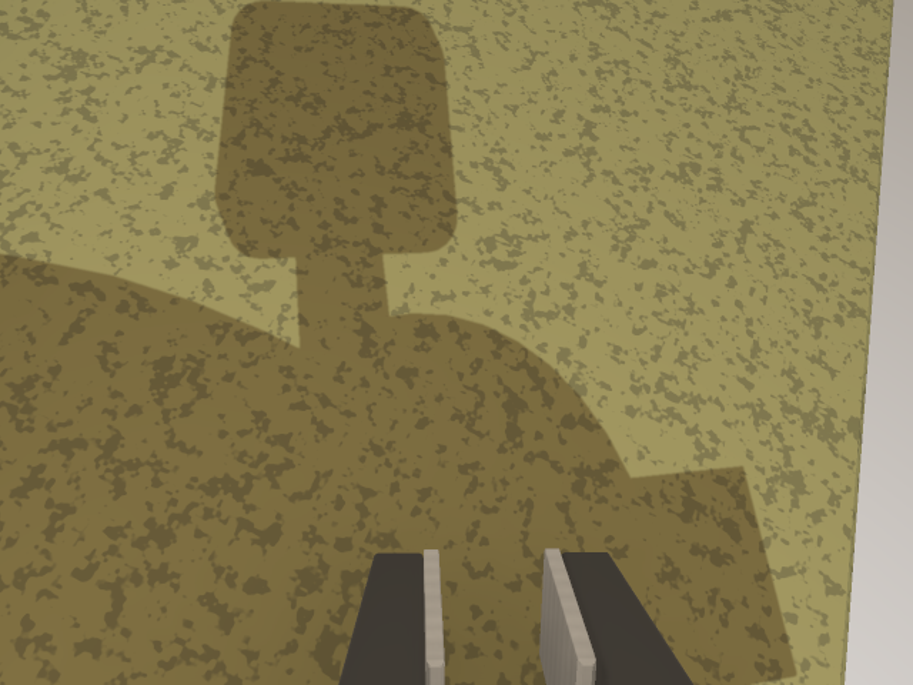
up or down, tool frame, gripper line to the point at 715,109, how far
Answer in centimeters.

6.5 centimetres up.

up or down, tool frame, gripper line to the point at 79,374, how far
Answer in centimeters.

2.5 centimetres up.

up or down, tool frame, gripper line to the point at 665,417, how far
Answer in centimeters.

1.3 centimetres up.

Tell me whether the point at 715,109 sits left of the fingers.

No.

